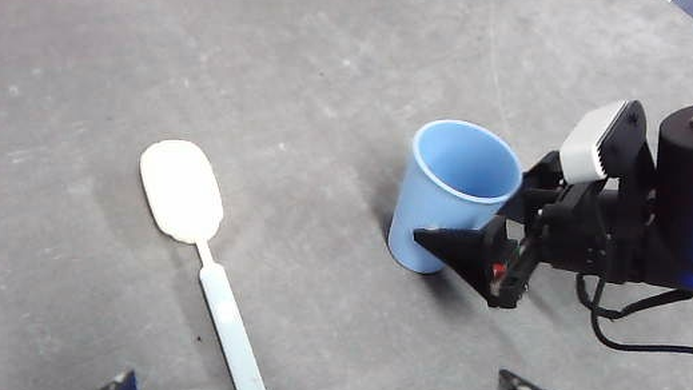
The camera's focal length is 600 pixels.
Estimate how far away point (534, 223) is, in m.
0.41
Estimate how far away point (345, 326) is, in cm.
46.8
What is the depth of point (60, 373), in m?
0.41
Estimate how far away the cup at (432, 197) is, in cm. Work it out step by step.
Physical span ≈ 11.9 cm
Edges: (389, 243), (493, 133)
Apparent span = √((493 − 389)² + (243 − 133)²) = 151 px
Distance = focal length × physical span / apparent span = 600 × 11.9 / 151 = 47.3 cm
